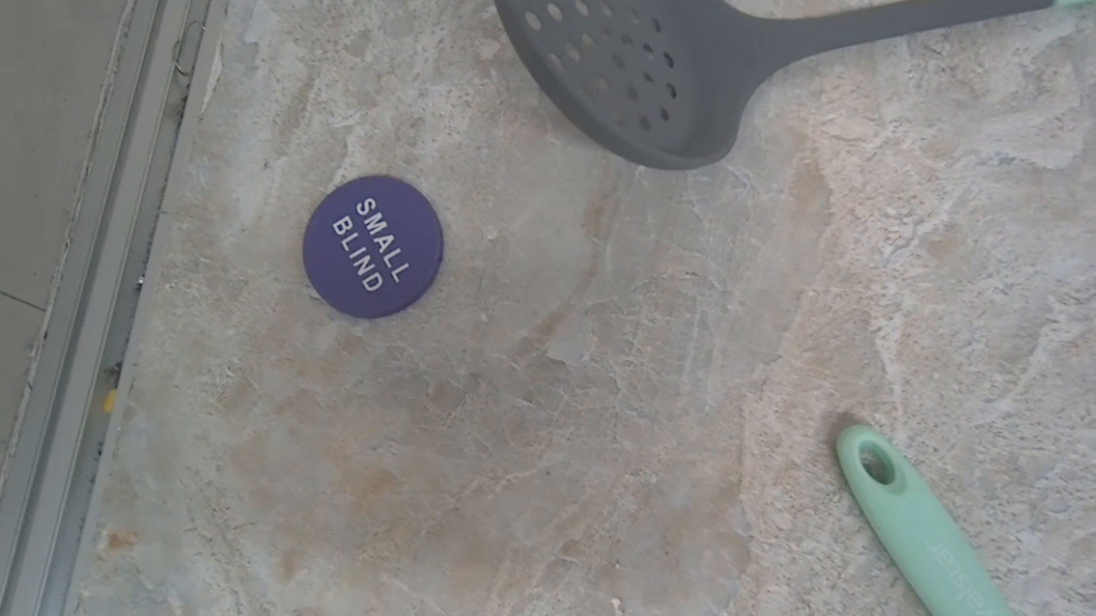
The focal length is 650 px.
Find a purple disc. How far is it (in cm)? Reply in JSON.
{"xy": [372, 232], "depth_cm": 21.8}
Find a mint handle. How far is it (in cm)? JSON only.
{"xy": [919, 534], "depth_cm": 18.5}
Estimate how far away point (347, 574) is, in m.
0.198
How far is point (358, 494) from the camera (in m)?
0.203
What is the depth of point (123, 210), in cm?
24.6
